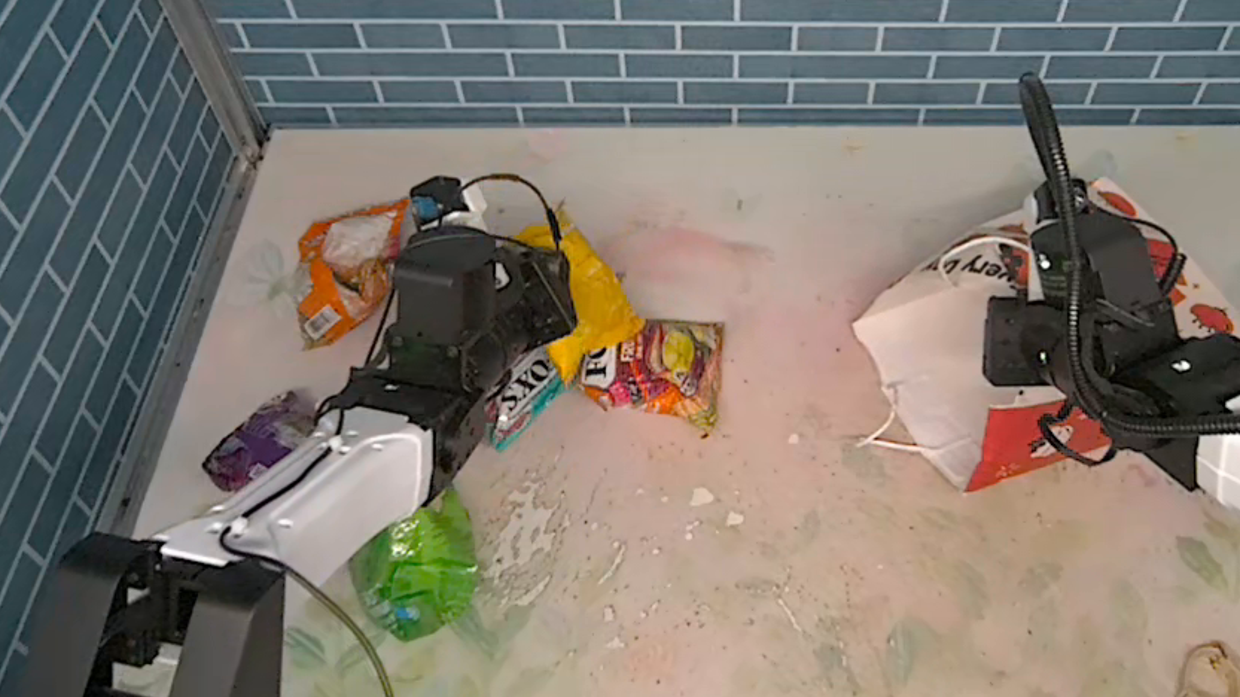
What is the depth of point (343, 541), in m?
0.565
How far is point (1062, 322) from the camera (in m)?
0.654
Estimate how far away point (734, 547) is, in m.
0.931
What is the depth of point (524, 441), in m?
0.986
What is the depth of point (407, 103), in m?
1.271
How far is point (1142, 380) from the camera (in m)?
0.616
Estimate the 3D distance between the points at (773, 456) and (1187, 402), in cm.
45.8
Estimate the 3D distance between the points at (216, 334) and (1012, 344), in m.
0.774
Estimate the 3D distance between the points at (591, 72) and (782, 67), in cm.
21.5
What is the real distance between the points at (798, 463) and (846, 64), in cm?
46.2
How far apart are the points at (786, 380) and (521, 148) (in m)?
0.429
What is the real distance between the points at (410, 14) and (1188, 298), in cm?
82.2
